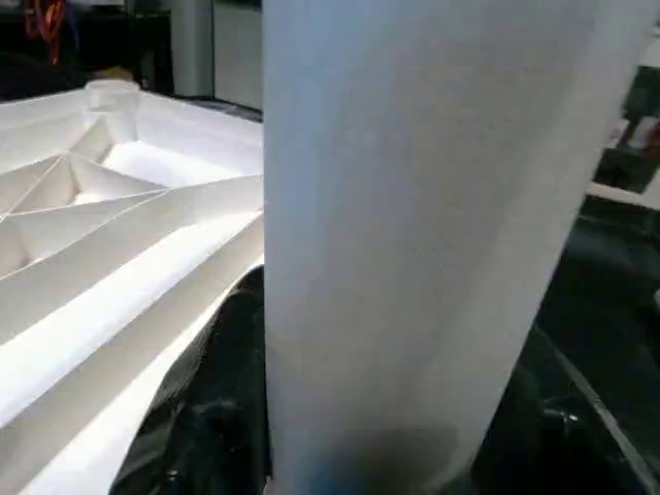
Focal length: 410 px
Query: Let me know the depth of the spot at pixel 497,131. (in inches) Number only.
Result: 1.8
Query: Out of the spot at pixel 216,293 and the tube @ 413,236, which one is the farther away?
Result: spot at pixel 216,293
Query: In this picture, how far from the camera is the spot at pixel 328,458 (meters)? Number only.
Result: 0.069
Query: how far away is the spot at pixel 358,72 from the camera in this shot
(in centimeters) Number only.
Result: 4.4
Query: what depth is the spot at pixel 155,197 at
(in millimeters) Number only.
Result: 285
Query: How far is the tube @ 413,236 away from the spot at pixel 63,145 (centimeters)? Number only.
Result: 43.7
